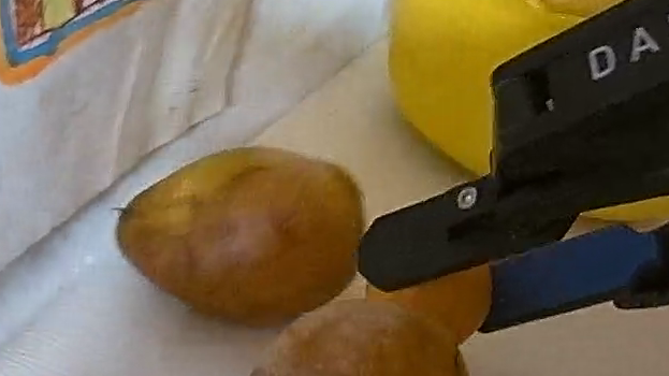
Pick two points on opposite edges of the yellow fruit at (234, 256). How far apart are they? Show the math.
Actual span ~ 5.0 cm
Opposite edges: (222, 319), (257, 146)
Apparent span = sqrt((257 - 222)**2 + (319 - 146)**2) = 177 px
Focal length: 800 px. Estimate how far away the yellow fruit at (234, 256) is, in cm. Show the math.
Distance = focal length * actual span / apparent span = 800 * 5.0 / 177 = 22.6 cm
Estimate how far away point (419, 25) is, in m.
0.31
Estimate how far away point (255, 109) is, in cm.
32.1
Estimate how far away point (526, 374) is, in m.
0.25
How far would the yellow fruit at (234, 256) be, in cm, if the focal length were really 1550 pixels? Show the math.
Distance = focal length * actual span / apparent span = 1550 * 5.0 / 177 = 43.8 cm
